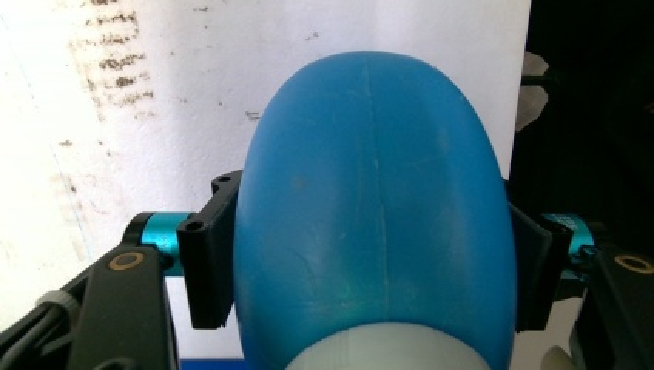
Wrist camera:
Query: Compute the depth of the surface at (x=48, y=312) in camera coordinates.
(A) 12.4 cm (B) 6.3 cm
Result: B
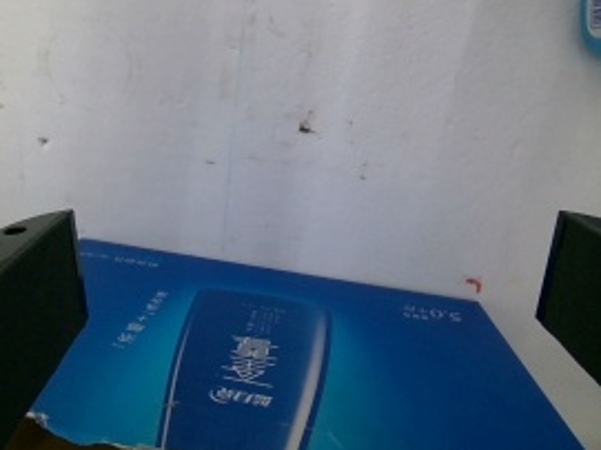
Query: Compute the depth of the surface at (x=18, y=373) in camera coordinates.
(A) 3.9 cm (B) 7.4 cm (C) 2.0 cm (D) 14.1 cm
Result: B
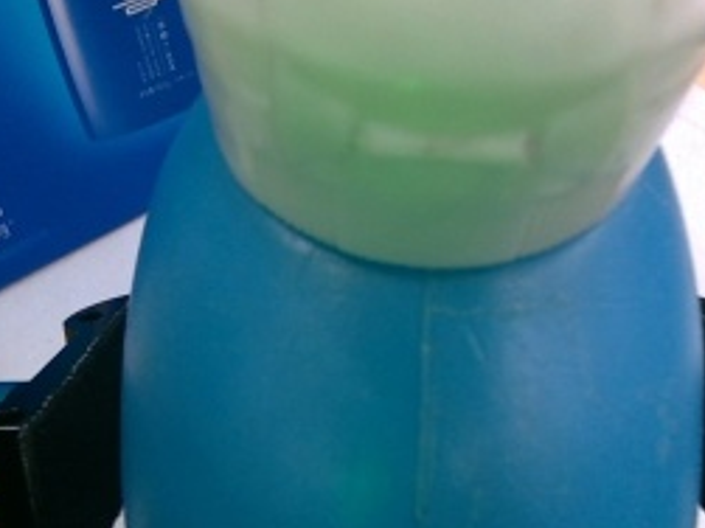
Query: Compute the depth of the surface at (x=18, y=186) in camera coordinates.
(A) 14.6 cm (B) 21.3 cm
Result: B
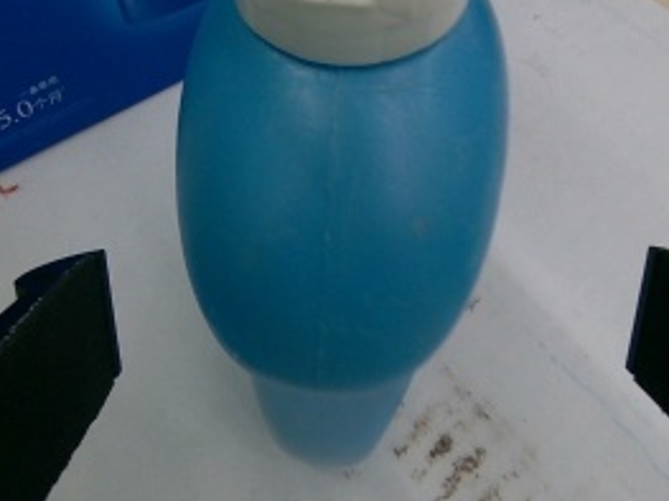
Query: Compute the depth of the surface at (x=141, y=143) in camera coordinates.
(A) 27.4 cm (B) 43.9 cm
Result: A
